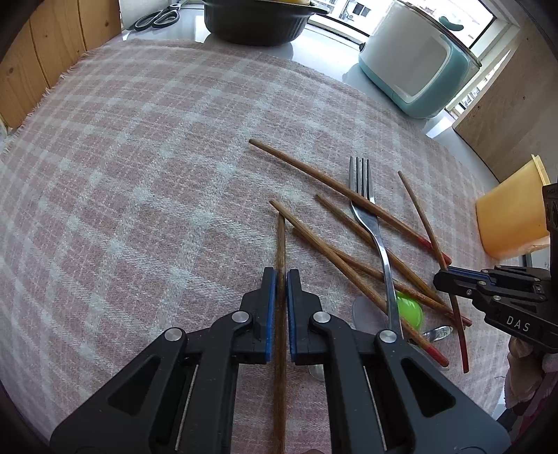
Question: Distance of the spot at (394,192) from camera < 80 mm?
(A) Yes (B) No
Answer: B

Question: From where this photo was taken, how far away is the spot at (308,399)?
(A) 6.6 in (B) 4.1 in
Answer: B

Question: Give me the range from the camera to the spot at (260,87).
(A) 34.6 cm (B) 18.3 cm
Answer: B

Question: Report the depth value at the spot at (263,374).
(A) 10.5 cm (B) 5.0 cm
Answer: A

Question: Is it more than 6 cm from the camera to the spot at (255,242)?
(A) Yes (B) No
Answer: A

